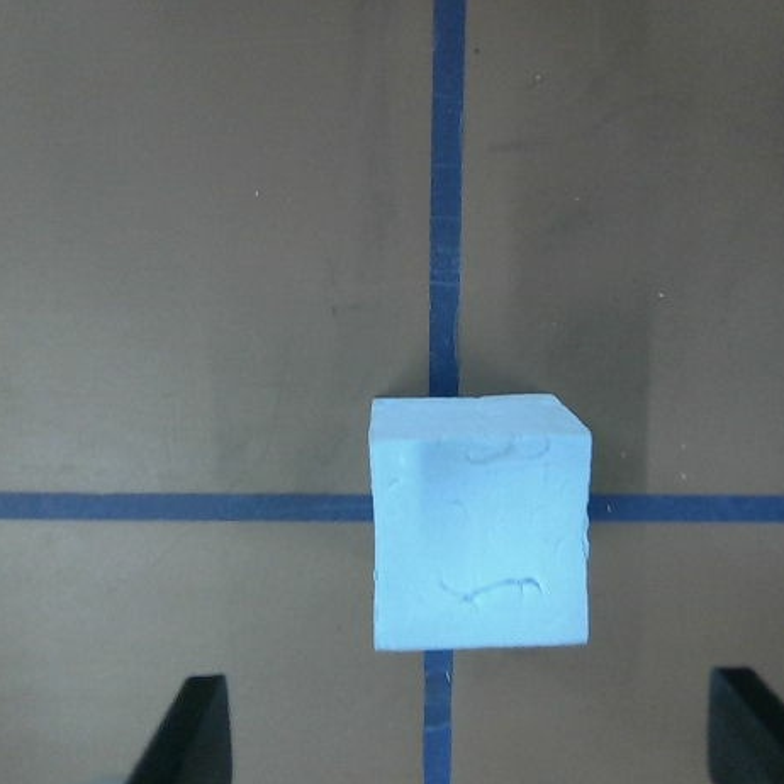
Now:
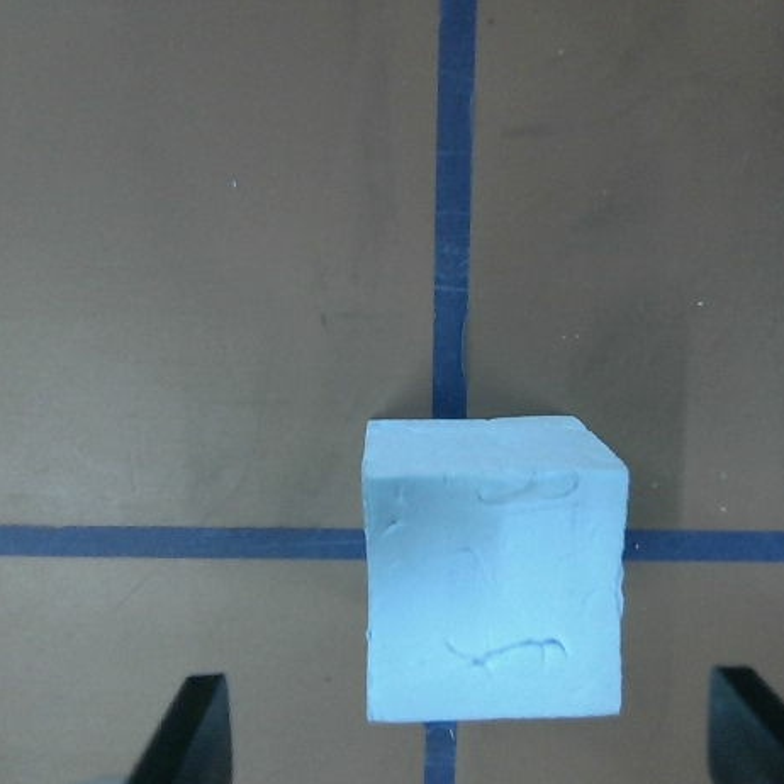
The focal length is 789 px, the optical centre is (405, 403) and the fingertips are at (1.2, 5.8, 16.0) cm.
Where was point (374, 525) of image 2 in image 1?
[379, 483]
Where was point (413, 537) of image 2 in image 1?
[412, 492]
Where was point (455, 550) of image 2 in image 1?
[447, 503]
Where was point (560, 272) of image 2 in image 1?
[539, 269]
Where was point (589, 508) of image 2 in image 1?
[559, 467]
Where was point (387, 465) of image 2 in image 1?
[390, 434]
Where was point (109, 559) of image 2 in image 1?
[148, 522]
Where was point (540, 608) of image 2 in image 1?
[519, 552]
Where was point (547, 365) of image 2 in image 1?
[528, 350]
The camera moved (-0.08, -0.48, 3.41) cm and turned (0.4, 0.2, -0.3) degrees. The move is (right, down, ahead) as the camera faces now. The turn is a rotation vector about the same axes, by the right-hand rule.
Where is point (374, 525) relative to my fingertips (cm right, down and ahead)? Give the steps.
In image 1: (379, 483)
Lens distortion: small
With the camera's turn undone = (379, 483) rotated by (-0.4, -0.2, 0.3) degrees = (376, 488)
Parallax in y = 488 - 525 = -37 px
Pixels from centre = 488 - 403 = 85 px
Depth = (focal length * move down - pixels from centre * move ahead) / parallax = (789 * (-0.48) - 85 * 3.41) / (-37) = (-378.72 - 289.85) / (-37) = -668.57 / (-37) = 18.1 cm
Right of the camera = (x - centre x) * depth / focal length = (374 - 405) * 18.1 / 789 = -0.7 cm
Down from the camera = (y - centre y) * depth / focal length = (525 - 403) * 18.1 / 789 = 2.8 cm
From the fingertips = (right, down, depth) - fingertips = (-0.7, 2.8, 18.1) - (1.2, 5.8, 16.0) = (-1.9, -3.0, 2.1) cm
Between the fingers? no
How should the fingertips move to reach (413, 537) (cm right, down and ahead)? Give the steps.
In image 1: (412, 492)
Lens distortion: small
With the camera's turn undone = (412, 492) rotated by (-0.4, -0.2, 0.3) degrees = (409, 498)
Parallax in y = 498 - 537 = -39 px
Pixels from centre = 498 - 403 = 95 px
Depth = (focal length * move down - pixels from centre * move ahead) / parallax = (789 * (-0.48) - 95 * 3.41) / (-39) = (-378.72 - 323.95) / (-39) = -702.67 / (-39) = 18.0 cm
Right of the camera = (x - centre x) * depth / focal length = (413 - 405) * 18.0 / 789 = 0.2 cm
Down from the camera = (y - centre y) * depth / focal length = (537 - 403) * 18.0 / 789 = 3.1 cm
From the fingertips = (right, down, depth) - fingertips = (0.2, 3.1, 18.0) - (1.2, 5.8, 16.0) = (-1.0, -2.7, 2.0) cm
Between the fingers? no
